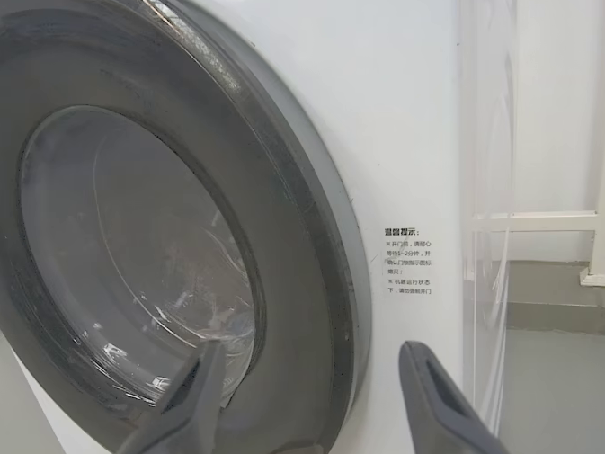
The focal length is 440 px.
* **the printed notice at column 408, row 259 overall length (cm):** 4.4
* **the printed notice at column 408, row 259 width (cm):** 2.9
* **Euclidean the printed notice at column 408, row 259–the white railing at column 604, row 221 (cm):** 78.3
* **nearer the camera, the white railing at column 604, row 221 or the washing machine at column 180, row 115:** washing machine
